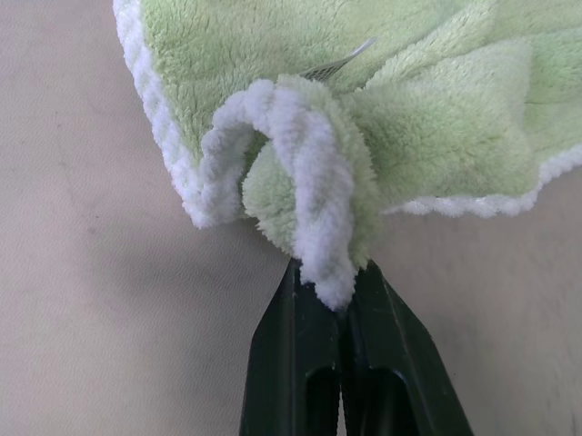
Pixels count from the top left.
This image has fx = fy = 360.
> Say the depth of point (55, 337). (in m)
0.095
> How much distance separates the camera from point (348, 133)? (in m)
0.063
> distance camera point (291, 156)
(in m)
0.063
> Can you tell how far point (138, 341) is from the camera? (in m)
0.099
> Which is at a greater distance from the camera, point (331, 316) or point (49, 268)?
point (49, 268)
